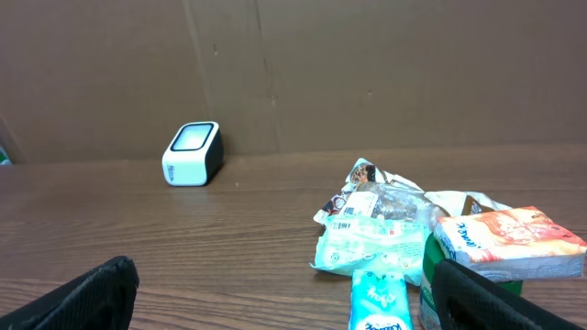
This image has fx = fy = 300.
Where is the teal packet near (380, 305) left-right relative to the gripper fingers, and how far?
Right 7.6 cm
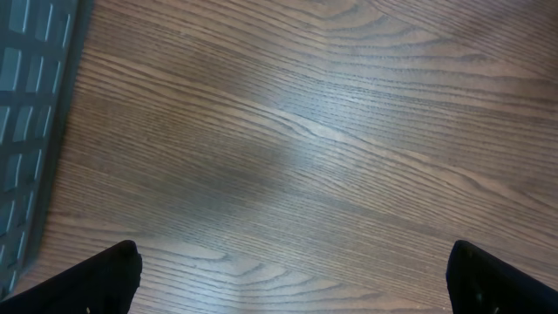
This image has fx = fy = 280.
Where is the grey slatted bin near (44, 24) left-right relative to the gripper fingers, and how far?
Left 15.9 cm
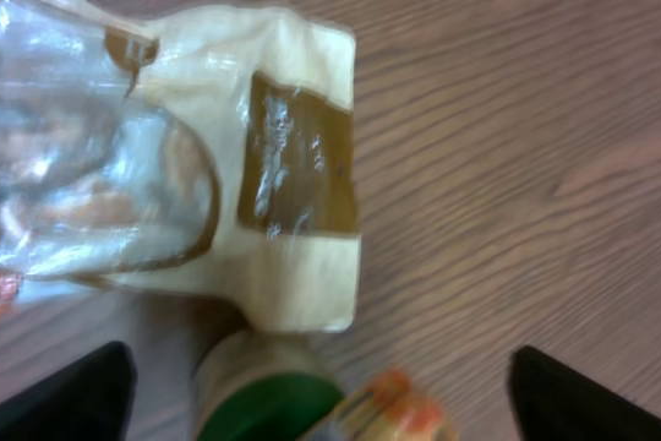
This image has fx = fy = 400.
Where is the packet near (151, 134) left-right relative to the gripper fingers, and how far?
Left 7.8 cm
